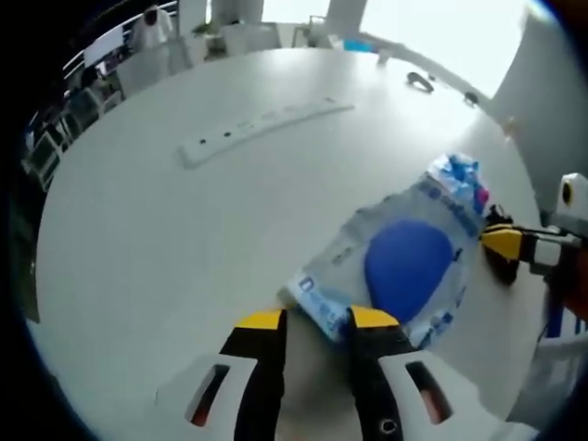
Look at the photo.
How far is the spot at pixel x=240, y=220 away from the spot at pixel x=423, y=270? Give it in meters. Estimated: 0.166 m.
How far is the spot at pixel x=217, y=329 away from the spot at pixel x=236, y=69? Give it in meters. Estimated: 0.588 m.
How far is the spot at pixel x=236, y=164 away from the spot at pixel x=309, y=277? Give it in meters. Estimated: 0.146 m.
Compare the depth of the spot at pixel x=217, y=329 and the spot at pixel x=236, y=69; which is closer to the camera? Looks like the spot at pixel x=217, y=329.
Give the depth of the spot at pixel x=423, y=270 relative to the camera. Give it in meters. Its depth is about 0.139 m.
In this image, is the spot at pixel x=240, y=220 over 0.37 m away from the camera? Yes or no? No
